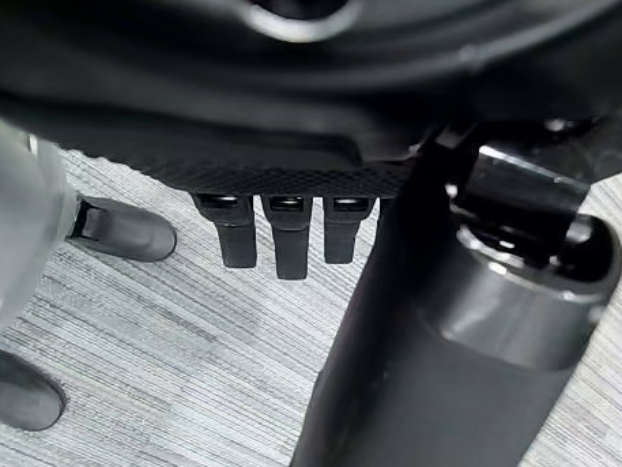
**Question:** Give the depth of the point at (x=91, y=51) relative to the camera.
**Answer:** Approximately 2.1 in

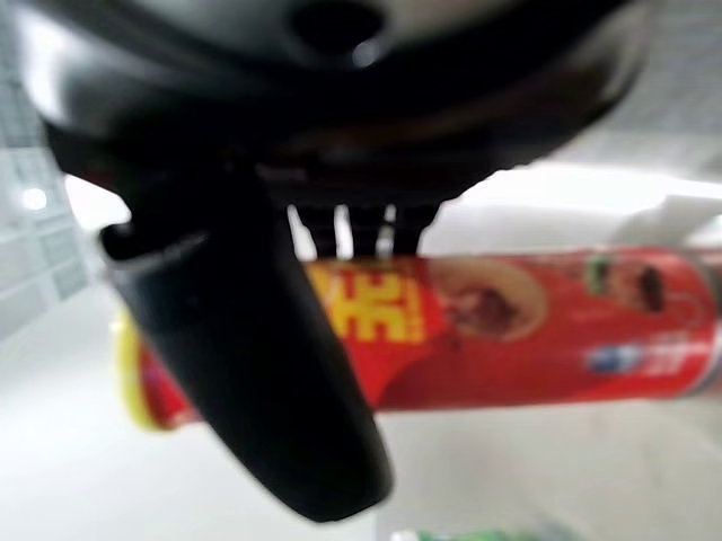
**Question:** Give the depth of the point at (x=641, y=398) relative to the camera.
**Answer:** Approximately 5.1 in

